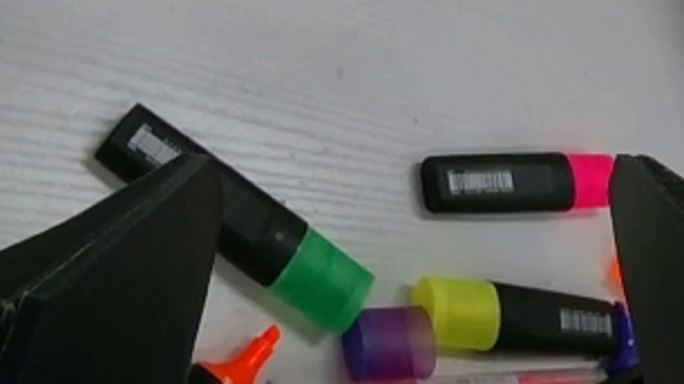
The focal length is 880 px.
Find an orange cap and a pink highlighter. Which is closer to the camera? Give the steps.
Orange cap: at (240, 371), depth ≈ 27.8 cm
Pink highlighter: at (457, 181), depth ≈ 35.8 cm
Depths: 27.8 < 35.8
Closer to the camera: orange cap
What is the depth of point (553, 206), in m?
0.384
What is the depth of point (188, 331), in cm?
13.1
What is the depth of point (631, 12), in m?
0.488
